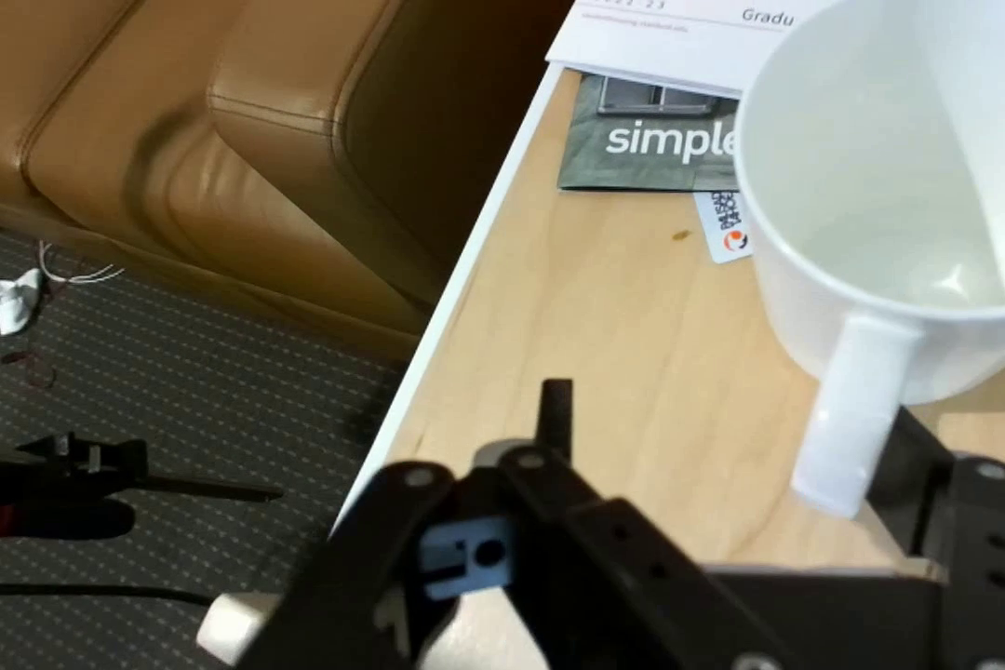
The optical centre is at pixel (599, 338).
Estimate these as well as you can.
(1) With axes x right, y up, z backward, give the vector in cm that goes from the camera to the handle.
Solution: (5.5, -0.9, -14.0)
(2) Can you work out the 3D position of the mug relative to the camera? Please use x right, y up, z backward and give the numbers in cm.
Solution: (10.2, 5.8, -18.8)
